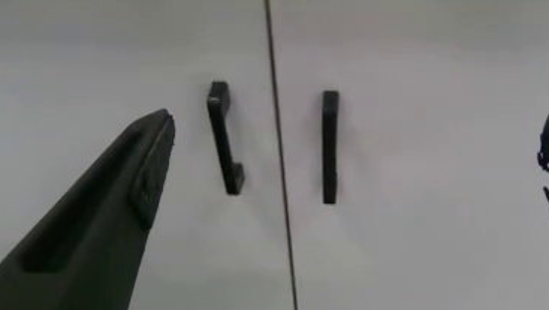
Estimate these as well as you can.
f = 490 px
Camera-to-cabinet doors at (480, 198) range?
~40.4 centimeters

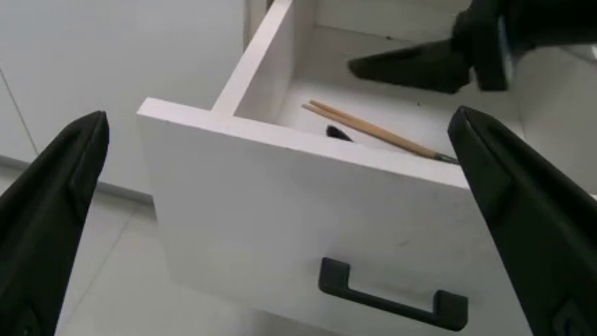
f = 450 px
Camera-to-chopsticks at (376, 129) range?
~53.9 centimeters

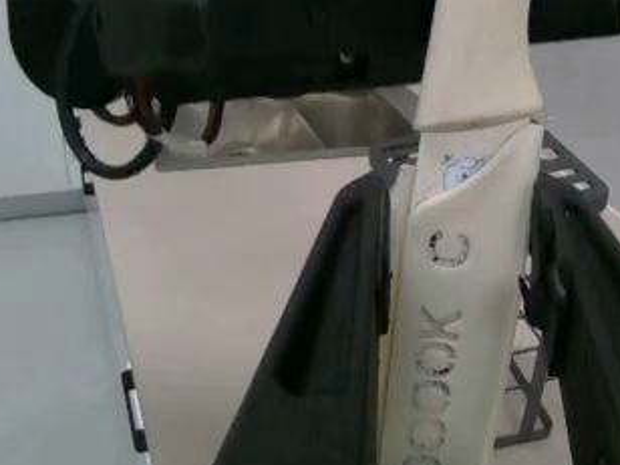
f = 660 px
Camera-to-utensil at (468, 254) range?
~11.1 centimeters

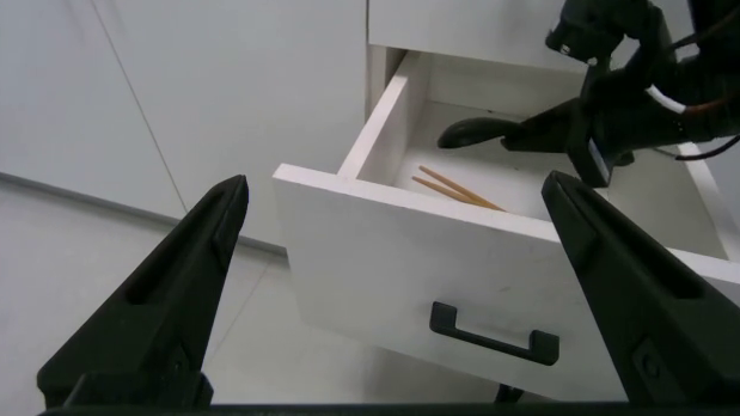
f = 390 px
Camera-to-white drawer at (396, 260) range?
~31.4 centimeters

